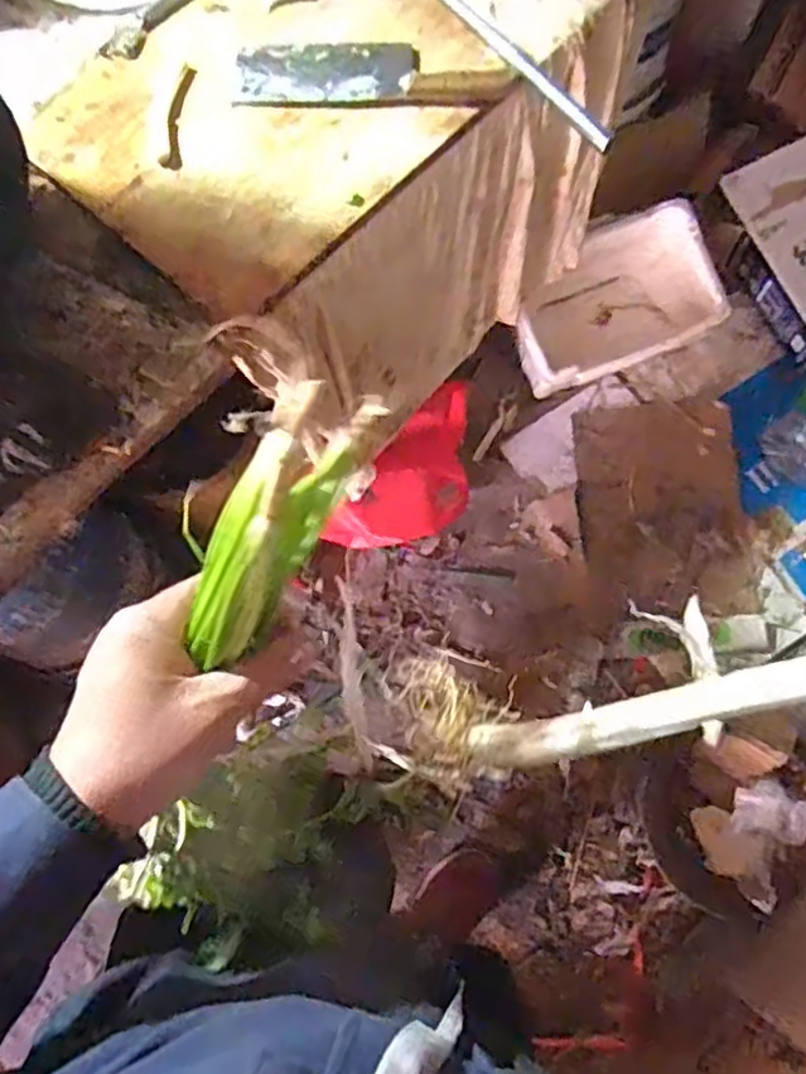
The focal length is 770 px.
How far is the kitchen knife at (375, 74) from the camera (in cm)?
82.3
